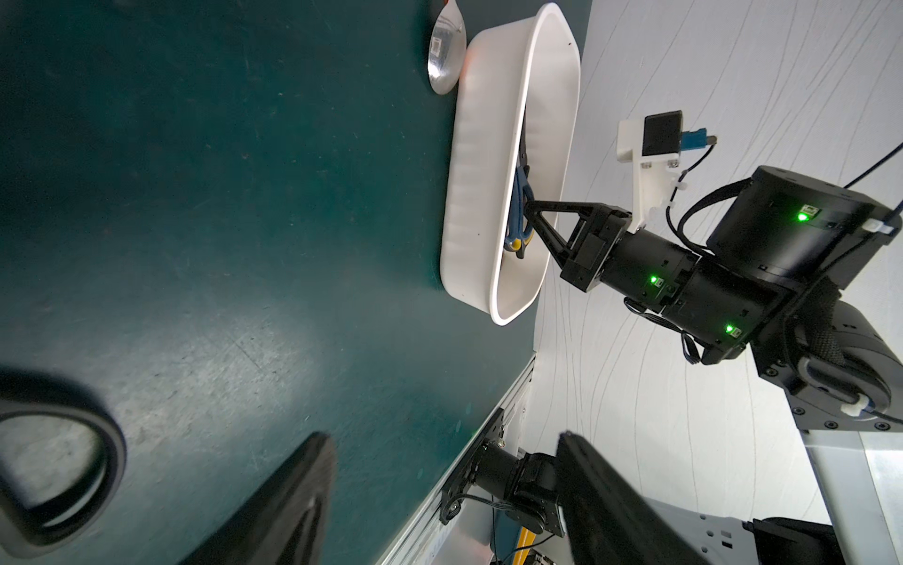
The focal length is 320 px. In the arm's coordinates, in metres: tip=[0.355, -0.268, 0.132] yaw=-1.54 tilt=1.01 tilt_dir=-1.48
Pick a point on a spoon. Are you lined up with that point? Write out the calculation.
Spoon: at (449, 34)
Spot straight below the gripper: (241, 331)
Gap right in the image ≈ 0.169 m
Gap up in the image ≈ 0.139 m
Image right, in the arm's axes = (cos(yaw), sin(yaw)) = (cos(-1.54), sin(-1.54)) = (0.031, -1.000)
Image up, in the arm's axes = (-sin(yaw), cos(yaw)) = (1.000, 0.031)
Move = gap right × image right + gap up × image up = 0.169 × (0.031, -1.000) + 0.139 × (1.000, 0.031) = (0.144, -0.165) m
Target = tip + move = (0.355, -0.268) + (0.144, -0.165) = (0.499, -0.433) m
Length of the move = √(0.144² + (-0.165)²) = 0.219 m
Lined up (within 0.02 m)? 0.219 ≥ 0.02, so no
